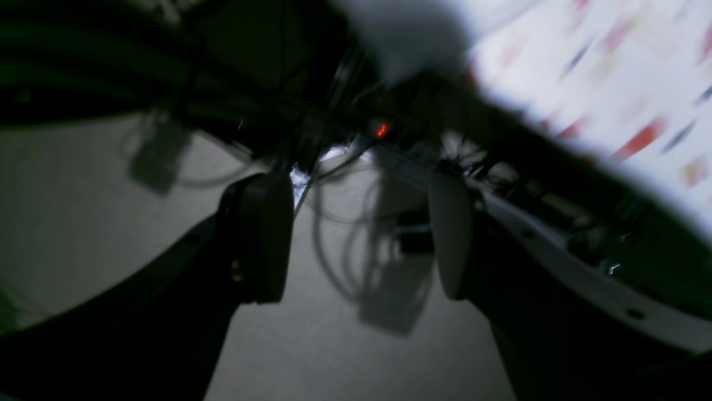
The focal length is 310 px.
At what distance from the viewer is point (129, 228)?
0.35 metres

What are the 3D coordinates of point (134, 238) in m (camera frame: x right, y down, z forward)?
(-0.260, 0.044, 0.355)

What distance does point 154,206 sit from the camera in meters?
0.35

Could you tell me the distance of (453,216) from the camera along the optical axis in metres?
0.09

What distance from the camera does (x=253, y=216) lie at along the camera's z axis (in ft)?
0.27

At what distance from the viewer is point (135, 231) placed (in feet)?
1.16

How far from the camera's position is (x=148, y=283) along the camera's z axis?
0.06m

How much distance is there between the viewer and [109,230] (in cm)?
35.4

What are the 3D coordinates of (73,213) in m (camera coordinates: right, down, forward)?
(-0.330, 0.015, 0.351)

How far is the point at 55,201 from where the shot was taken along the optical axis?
1.146 ft

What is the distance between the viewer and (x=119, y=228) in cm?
35.4

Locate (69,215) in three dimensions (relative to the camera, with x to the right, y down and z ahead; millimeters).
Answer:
(-335, 17, 352)
